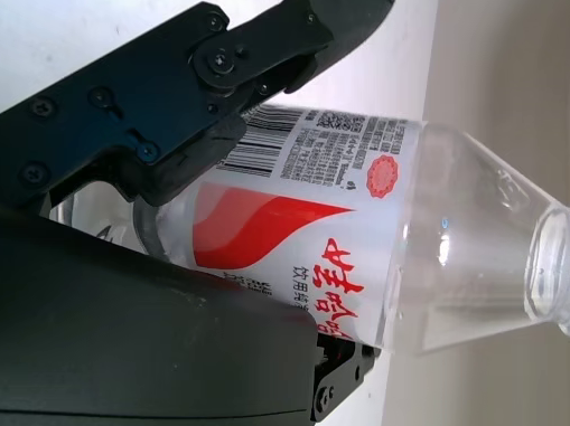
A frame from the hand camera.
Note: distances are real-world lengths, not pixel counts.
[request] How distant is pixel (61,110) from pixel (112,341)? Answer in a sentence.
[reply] Taking depth into account, pixel (112,341) and pixel (61,110) are 38 millimetres apart.
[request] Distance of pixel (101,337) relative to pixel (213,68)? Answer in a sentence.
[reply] Measured in 3D, the distance from pixel (213,68) to pixel (101,337) is 49 millimetres.
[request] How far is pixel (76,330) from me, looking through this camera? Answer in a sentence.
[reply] In camera coordinates, pixel (76,330) has a depth of 56 millimetres.
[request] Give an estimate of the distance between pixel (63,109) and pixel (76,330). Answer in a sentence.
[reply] The direct distance between pixel (63,109) and pixel (76,330) works out to 36 millimetres.
